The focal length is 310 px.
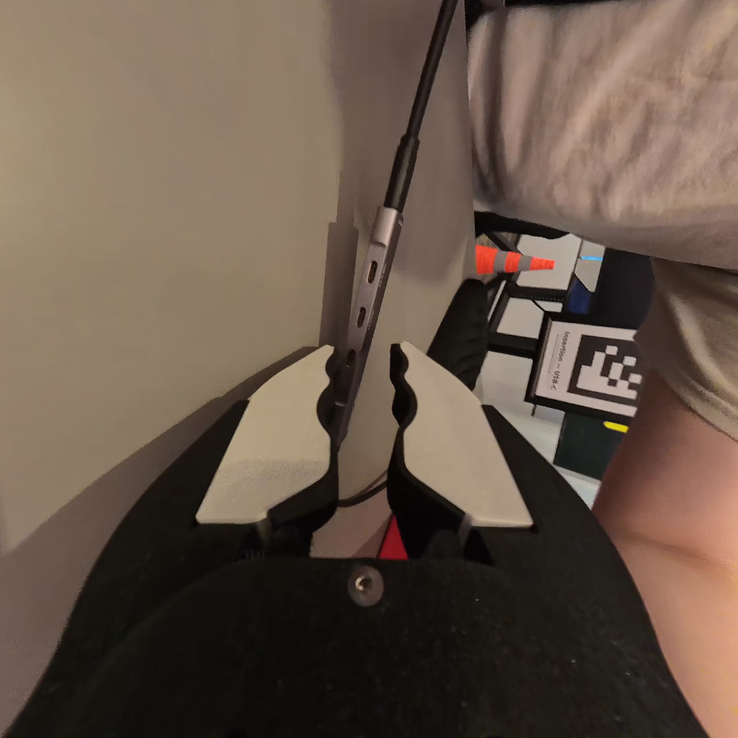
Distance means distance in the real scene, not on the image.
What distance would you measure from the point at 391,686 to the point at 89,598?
0.164 feet

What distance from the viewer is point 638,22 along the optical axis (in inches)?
7.35

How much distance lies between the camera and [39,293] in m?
0.06

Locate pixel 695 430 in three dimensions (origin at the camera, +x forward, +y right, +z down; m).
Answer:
(0.225, 0.238, 0.045)

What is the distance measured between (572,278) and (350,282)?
5.936 feet

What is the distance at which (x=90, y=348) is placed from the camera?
0.07m

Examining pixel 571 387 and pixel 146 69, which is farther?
pixel 571 387

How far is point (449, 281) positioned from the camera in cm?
26.6

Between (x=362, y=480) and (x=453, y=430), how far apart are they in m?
0.14

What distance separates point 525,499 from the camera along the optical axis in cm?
6.7

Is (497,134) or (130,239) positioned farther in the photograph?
(497,134)

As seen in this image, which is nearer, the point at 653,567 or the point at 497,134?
the point at 653,567

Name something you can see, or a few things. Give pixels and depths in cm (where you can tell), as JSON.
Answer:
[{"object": "grey hub", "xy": [373, 279], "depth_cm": 12.3}, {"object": "grey table", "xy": [160, 200], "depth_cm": 7.6}, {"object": "black cable", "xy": [415, 115]}]

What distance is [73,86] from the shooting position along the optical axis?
60mm

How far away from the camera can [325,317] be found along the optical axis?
0.14 metres

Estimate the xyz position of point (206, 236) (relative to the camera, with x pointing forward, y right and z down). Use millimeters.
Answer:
(88, -46, -37)

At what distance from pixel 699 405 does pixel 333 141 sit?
0.980 ft

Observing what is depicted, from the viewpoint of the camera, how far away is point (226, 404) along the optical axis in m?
0.10
